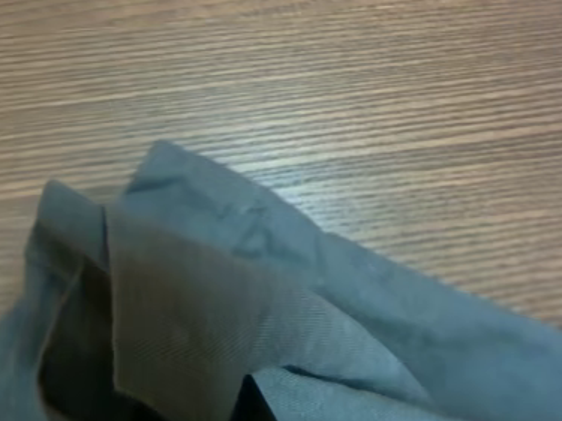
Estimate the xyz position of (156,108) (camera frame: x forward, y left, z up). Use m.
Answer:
(0.228, 0.060, 0.049)

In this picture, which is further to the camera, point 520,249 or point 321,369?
point 520,249

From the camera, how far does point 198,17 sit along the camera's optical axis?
24.1 centimetres

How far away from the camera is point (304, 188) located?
9.39 inches

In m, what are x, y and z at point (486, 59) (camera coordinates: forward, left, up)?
(0.274, -0.107, 0.080)

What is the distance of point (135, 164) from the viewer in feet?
0.72

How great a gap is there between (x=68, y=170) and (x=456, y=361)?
20.0cm

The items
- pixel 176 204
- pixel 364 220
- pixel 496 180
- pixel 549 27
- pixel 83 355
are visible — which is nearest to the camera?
pixel 83 355

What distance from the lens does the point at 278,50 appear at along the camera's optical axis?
9.77 inches

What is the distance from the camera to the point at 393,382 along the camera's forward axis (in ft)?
0.76

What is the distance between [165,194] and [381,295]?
4.35 inches

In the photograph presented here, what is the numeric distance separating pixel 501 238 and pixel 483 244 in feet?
0.03

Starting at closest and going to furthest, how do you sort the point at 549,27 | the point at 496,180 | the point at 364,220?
the point at 364,220
the point at 496,180
the point at 549,27

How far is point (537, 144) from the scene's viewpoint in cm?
27.2

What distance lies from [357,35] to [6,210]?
0.19 metres

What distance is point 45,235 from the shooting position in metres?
0.20

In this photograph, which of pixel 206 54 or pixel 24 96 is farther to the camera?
pixel 206 54

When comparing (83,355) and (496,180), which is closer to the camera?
(83,355)

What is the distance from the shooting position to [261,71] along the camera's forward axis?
24.4cm

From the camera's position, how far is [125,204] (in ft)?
0.70

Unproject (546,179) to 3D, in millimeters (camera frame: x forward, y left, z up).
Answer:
(269, -133, 16)

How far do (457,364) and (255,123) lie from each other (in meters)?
0.15

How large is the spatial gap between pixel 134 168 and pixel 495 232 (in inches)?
7.04
